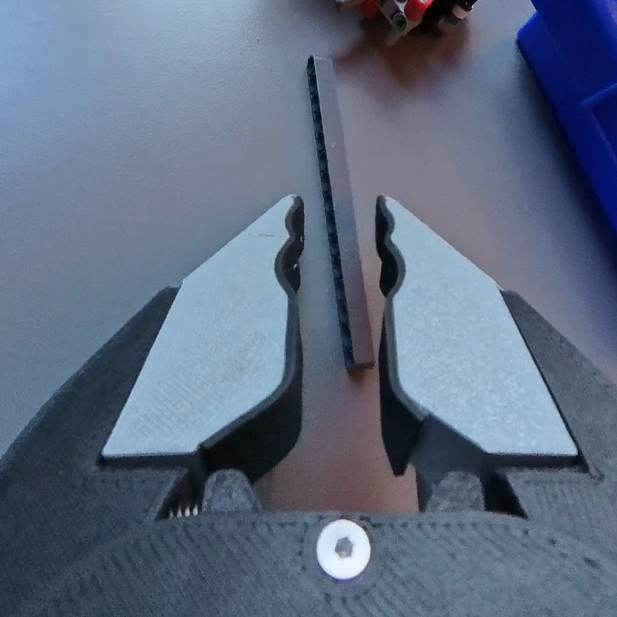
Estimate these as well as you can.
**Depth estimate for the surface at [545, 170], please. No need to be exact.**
about 21 cm

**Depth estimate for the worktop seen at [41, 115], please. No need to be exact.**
about 13 cm

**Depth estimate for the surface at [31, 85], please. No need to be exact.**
about 13 cm

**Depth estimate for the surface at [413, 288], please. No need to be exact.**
about 9 cm

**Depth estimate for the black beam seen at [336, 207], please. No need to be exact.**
about 16 cm

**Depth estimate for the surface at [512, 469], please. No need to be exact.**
about 6 cm

